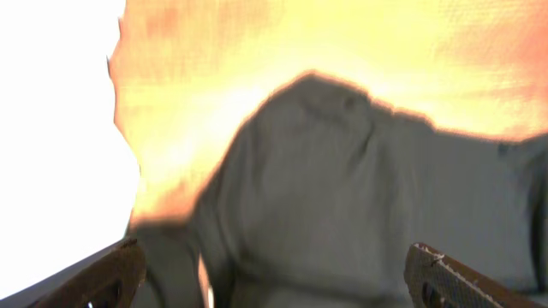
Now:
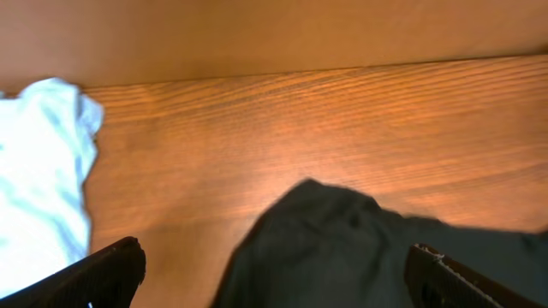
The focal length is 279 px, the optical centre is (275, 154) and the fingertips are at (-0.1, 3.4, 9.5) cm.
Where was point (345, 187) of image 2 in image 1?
[346, 85]
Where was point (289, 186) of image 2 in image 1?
[293, 78]
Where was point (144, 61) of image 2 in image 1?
out of view
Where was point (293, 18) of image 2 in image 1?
out of view
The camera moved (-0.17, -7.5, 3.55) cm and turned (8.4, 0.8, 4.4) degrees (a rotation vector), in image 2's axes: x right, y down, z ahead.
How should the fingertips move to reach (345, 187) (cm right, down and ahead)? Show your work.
Same point in image 1: (346, 85)
Lens distortion: small
With the camera's turn undone = (346, 85) rotated by (-8.4, -0.8, -4.4) degrees = (336, 122)
Shift in y = 122 − 187 = -65 px
Pixels from centre = 122 − 154 = -32 px
Depth = (focal length × move down − pixels from centre × move ahead) ÷ shift = (279 × (-7.5) − (-32) × 3.55) ÷ (-65) = (-2092.5 − (-113.6)) ÷ (-65) = -1978.9 ÷ (-65) = 30.4 cm
Right of the camera = (x − centre x) × depth ÷ focal length = (345 − 275) × 30.4 ÷ 279 = 7.6 cm
Down from the camera = (y − centre y) × depth ÷ focal length = (187 − 154) × 30.4 ÷ 279 = 3.6 cm
From the fingertips = (right, down, depth) − fingertips = (7.6, 3.6, 30.4) − (-0.1, 3.4, 9.5) = (7.7, 0.2, 20.9) cm
Would closing now pinch that exact spot? no
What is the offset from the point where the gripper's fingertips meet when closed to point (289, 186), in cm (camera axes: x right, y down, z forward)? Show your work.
Same point in image 1: (293, 78)
Lens distortion: small
With the camera's turn undone = (293, 78) rotated by (-8.4, -0.8, -4.4) degrees = (284, 120)
Shift in y = 120 − 186 = -66 px
Pixels from centre = 120 − 154 = -34 px
Depth = (focal length × move down − pixels from centre × move ahead) ÷ shift = (279 × (-7.5) − (-34) × 3.55) ÷ (-66) = (-2092.5 − (-120.7)) ÷ (-66) = -1971.8 ÷ (-66) = 29.9 cm
Right of the camera = (x − centre x) × depth ÷ focal length = (289 − 275) × 29.9 ÷ 279 = 1.5 cm
Down from the camera = (y − centre y) × depth ÷ focal length = (186 − 154) × 29.9 ÷ 279 = 3.4 cm
From the fingertips = (right, down, depth) − fingertips = (1.5, 3.4, 29.9) − (-0.1, 3.4, 9.5) = (1.6, 0.0, 20.4) cm
Would closing now pinch that exact spot? no
